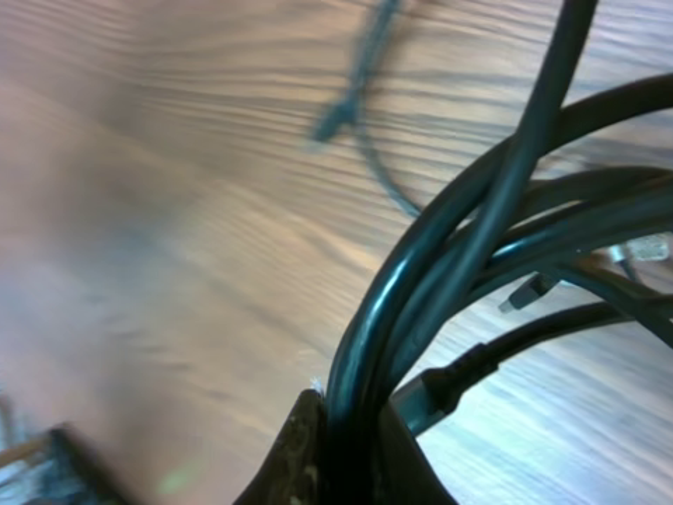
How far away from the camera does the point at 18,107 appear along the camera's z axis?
445 mm

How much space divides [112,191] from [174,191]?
0.080 meters

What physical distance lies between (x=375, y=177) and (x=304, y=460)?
0.194 metres

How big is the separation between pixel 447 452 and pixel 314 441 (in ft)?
0.696

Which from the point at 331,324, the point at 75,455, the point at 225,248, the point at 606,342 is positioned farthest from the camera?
the point at 75,455

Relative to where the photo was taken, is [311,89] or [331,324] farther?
[331,324]

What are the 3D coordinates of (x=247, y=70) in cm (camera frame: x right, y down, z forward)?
(-5.4, -11.1, 28.0)

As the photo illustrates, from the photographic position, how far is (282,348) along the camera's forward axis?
31.4cm

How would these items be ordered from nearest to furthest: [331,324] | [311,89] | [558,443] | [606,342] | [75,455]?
[606,342] < [558,443] < [311,89] < [331,324] < [75,455]

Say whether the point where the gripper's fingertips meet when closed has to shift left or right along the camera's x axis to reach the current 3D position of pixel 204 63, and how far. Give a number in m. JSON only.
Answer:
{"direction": "left", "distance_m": 0.091}

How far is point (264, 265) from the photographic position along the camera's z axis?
1.006 feet

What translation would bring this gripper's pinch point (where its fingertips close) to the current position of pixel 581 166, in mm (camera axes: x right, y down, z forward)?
(100, -71, 94)

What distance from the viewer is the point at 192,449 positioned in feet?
1.325

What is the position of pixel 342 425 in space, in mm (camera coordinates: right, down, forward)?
(1, 30, 80)

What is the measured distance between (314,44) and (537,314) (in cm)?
18.4

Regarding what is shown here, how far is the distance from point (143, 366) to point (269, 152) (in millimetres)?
251

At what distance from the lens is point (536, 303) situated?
8.37 inches

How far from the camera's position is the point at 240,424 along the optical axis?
358 millimetres

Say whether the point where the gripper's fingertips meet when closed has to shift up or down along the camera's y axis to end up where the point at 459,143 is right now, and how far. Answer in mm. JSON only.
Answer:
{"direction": "up", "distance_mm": 87}

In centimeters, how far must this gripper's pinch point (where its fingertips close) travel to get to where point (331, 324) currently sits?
19.0

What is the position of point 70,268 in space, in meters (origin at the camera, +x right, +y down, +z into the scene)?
(-0.258, 0.016, 0.456)

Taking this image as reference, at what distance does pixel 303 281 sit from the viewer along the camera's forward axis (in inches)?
11.43

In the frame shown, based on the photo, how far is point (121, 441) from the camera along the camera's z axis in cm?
47.6

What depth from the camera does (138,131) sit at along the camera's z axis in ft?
1.155

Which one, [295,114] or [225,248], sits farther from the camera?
[225,248]

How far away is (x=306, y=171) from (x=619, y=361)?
18.9cm

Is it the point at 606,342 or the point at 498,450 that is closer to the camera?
the point at 606,342
